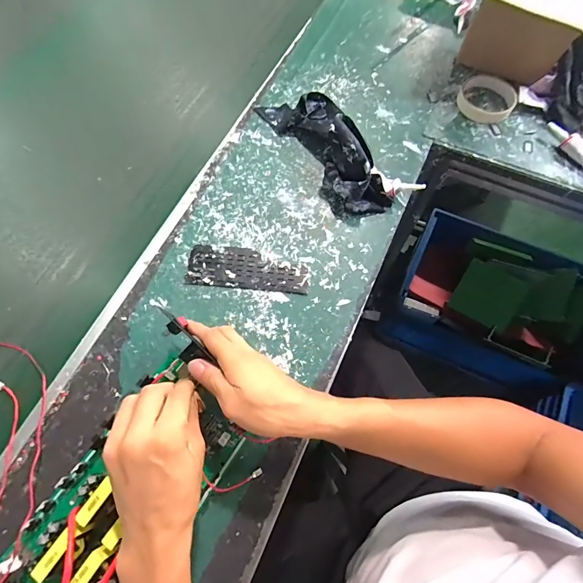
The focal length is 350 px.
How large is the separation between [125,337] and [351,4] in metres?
0.70

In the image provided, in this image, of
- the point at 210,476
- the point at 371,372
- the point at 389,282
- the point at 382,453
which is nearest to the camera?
the point at 382,453

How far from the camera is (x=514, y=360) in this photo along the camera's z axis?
0.91 metres

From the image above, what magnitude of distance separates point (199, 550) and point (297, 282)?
30.1cm

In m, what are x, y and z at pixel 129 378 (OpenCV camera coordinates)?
(-0.184, 0.098, 0.401)

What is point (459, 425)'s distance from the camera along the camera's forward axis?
0.32 m

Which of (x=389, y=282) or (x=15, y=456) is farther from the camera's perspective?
(x=389, y=282)

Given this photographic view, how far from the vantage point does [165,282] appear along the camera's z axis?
0.45 meters

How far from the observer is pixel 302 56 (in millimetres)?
598

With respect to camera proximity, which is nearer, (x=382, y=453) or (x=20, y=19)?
(x=382, y=453)

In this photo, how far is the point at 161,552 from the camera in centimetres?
26.0

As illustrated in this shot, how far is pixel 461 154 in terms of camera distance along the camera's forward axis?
1.759ft

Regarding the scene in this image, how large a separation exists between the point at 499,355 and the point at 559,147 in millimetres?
583

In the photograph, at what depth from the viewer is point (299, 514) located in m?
0.53

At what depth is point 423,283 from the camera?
42.40 inches

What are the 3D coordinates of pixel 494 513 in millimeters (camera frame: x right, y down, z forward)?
(218, 238, 378)

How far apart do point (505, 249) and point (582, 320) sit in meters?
0.27

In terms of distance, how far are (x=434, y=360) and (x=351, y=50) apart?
0.87m

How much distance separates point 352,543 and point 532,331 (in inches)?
32.08

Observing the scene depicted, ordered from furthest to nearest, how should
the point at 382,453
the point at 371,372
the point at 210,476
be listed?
the point at 371,372, the point at 210,476, the point at 382,453

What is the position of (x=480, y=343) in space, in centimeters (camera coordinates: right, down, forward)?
(51.6, 14.2, 96.4)

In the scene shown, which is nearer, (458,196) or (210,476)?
(210,476)

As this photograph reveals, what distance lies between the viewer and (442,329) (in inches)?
40.01
